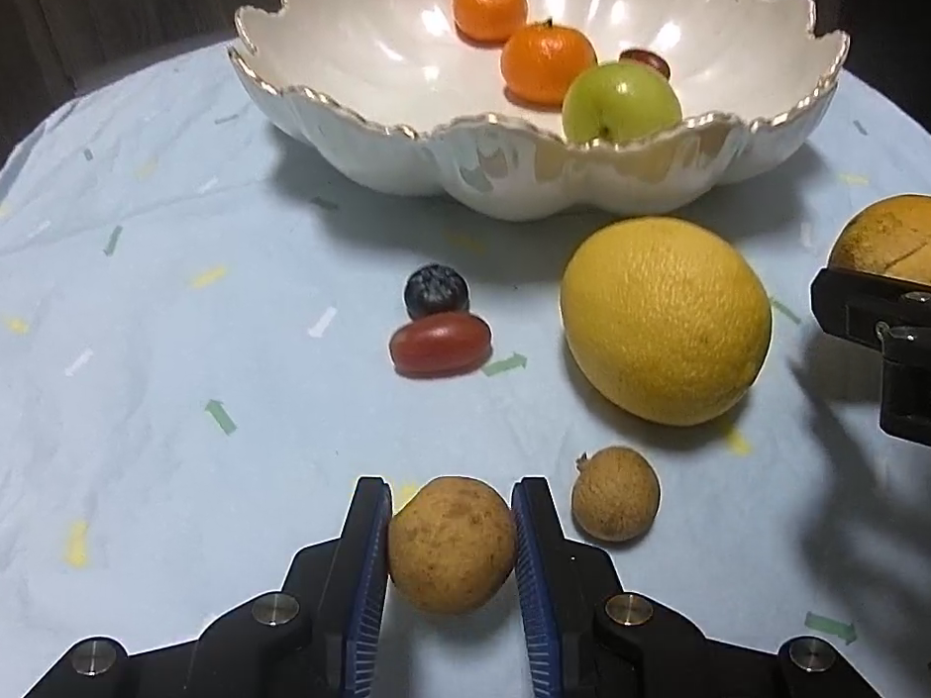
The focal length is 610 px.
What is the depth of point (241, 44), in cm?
24.5
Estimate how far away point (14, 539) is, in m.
0.15
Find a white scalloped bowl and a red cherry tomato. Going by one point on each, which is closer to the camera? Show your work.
White scalloped bowl: at (361, 67), depth ≈ 30.9 cm
Red cherry tomato: at (449, 341), depth ≈ 18.2 cm
Depths: 18.2 < 30.9
Closer to the camera: red cherry tomato
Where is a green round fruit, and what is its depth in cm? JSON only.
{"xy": [619, 99], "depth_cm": 20.7}
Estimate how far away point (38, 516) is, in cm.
15.3
